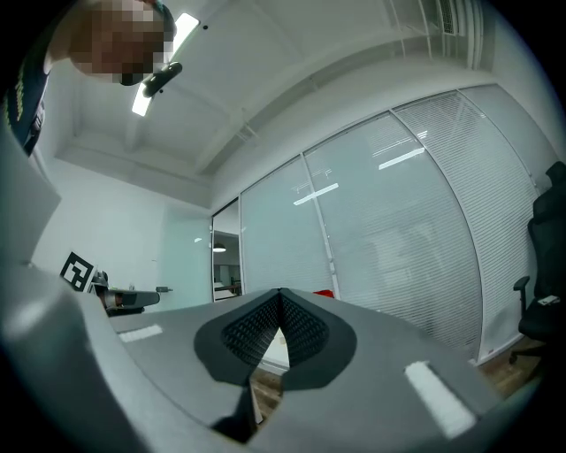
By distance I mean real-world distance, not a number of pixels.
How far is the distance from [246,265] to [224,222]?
1445 mm

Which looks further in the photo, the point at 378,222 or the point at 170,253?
the point at 170,253

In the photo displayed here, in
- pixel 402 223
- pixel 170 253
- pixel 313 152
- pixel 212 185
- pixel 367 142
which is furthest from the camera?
pixel 212 185

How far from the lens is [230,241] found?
331.5 centimetres

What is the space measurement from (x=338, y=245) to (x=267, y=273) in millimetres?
790

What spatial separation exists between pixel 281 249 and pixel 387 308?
1035 mm

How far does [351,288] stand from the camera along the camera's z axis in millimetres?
874

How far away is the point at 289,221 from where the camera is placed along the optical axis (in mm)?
1347

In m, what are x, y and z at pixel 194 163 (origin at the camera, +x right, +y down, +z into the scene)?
(-1.926, -1.334, 2.477)

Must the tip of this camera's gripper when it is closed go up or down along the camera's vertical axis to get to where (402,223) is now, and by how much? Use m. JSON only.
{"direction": "up", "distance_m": 0.056}

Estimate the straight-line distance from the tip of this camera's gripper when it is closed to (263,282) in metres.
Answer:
1.41

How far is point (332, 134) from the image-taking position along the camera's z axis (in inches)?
48.38

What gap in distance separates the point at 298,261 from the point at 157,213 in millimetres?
2185

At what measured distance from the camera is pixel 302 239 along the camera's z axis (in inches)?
48.14

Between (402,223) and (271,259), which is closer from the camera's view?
(402,223)

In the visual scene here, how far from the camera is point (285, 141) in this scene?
1647 millimetres

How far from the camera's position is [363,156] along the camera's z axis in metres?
1.02

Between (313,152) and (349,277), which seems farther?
(313,152)

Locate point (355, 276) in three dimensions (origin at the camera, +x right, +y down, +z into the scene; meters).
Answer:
(0.550, 0.391, 0.878)

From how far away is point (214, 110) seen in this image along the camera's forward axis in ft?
5.46

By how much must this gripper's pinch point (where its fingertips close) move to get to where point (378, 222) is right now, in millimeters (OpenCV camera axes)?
(721, -63, 757)

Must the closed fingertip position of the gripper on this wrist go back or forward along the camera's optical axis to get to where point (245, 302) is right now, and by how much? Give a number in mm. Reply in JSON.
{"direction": "back", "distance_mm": 21}

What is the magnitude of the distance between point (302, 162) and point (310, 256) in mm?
1013

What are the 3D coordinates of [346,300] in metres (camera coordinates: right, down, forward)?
(0.489, 0.581, 0.874)

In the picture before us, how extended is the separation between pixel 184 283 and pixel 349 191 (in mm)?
2463

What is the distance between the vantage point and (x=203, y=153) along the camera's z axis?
7.345ft

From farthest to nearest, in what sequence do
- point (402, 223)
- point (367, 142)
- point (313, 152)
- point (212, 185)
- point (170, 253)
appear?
1. point (212, 185)
2. point (170, 253)
3. point (313, 152)
4. point (367, 142)
5. point (402, 223)
